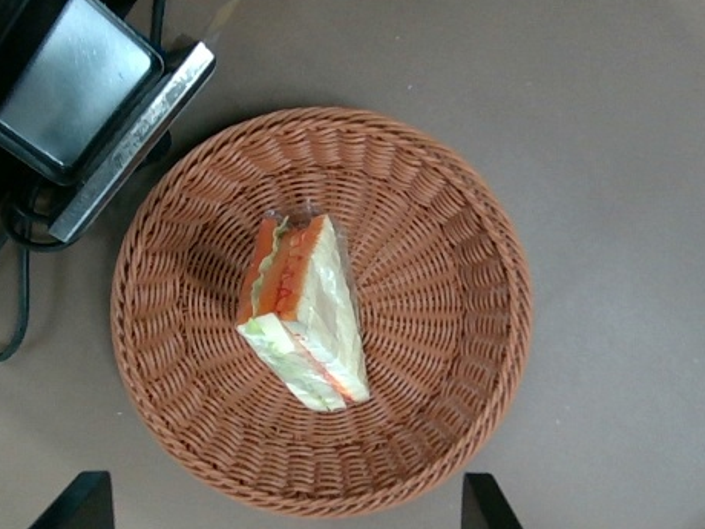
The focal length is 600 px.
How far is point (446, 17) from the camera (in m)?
0.429
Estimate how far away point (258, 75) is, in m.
0.434
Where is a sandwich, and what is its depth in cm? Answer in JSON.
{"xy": [302, 315], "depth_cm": 33.2}
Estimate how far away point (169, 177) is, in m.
0.394
